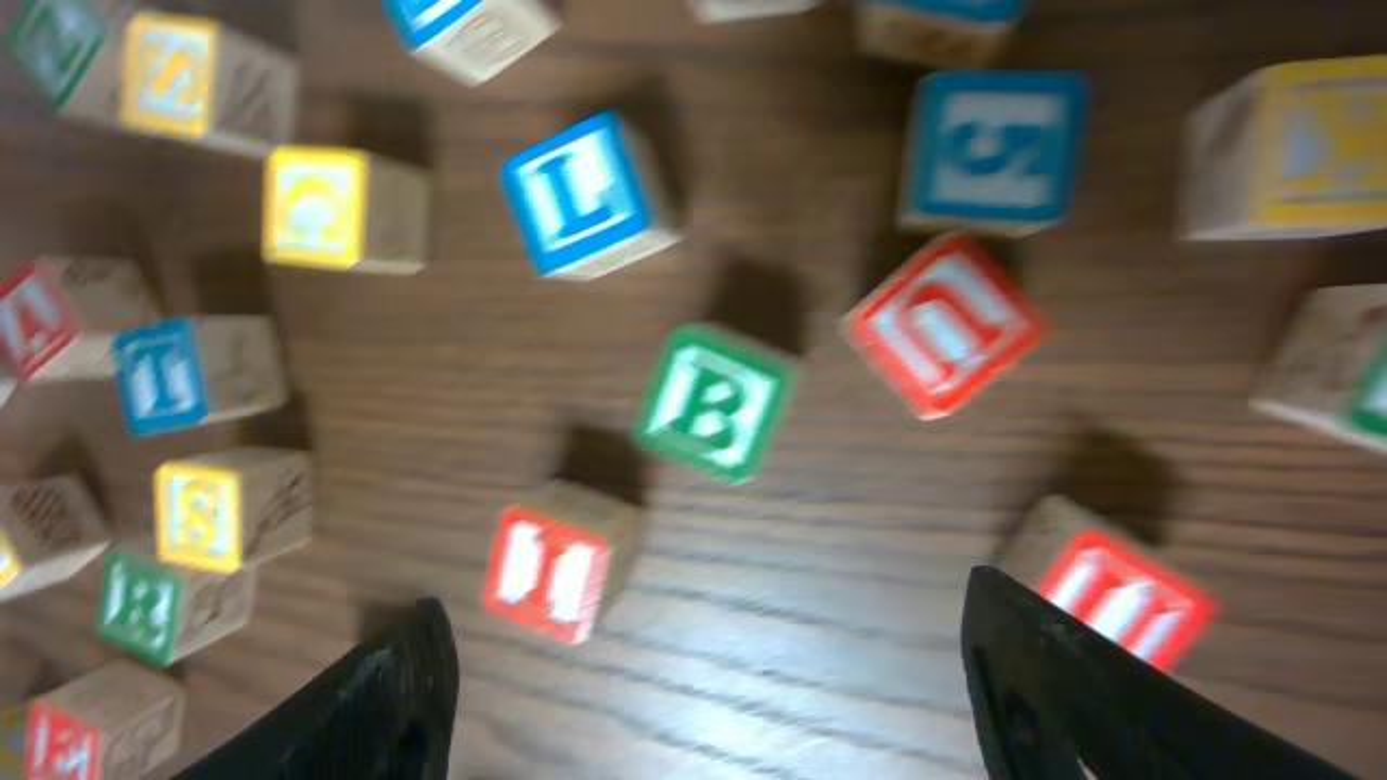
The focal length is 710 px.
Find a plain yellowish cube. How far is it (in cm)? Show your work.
Location: (343, 196)
Endpoints: (343, 269), (349, 150)
Apparent span = √((349 - 343)² + (269 - 150)²) = 119 px
Actual span ≈ 3.1 cm
Depth = focal length × actual span / apparent span = 710 × 3.1 / 119 = 18.5 cm
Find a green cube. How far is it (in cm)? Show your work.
Location: (724, 378)
Endpoints: (690, 465), (742, 339)
Apparent span = √((742 - 690)² + (465 - 339)²) = 136 px
Actual span ≈ 3.2 cm
Depth = focal length × actual span / apparent span = 710 × 3.2 / 136 = 16.7 cm
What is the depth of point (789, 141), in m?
0.184
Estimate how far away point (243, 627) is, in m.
0.245
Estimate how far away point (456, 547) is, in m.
0.221
